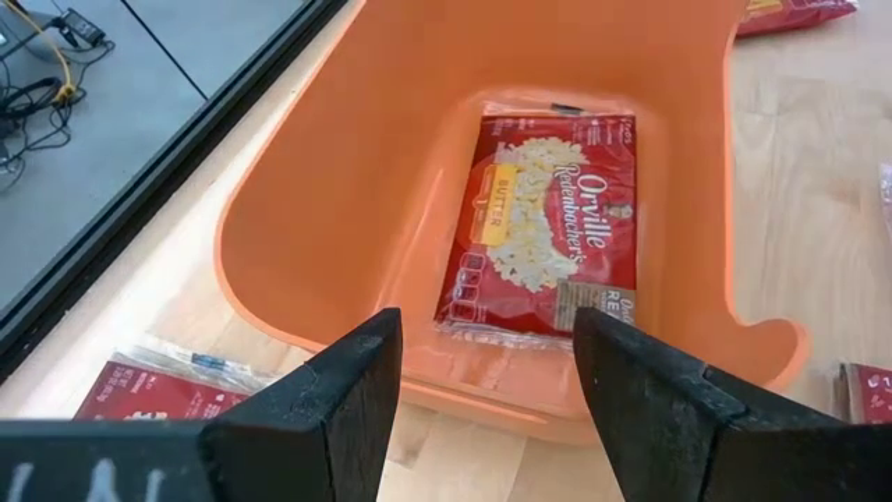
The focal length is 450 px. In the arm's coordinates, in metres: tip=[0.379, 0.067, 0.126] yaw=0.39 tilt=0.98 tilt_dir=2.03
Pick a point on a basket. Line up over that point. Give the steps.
Basket: at (349, 181)
Where the gripper would land: (499, 453)
Offset right in the image: about -0.068 m
Offset up in the image: about 0.114 m
Image right, in the arm's axes = (cos(yaw), sin(yaw)) = (cos(0.39), sin(0.39)) = (0.925, 0.380)
Image up, in the arm's axes = (-sin(yaw), cos(yaw)) = (-0.380, 0.925)
Move = offset right * image right + offset up * image up = -0.068 * (0.925, 0.380) + 0.114 * (-0.380, 0.925) = (-0.106, 0.080) m
New position = tip + move = (0.379, 0.067) + (-0.106, 0.080) = (0.273, 0.147) m
Distance to move = sqrt((-0.106)^2 + 0.080^2) = 0.133 m
Lined up already (within 0.02 m)? 0.133 >= 0.02, so no
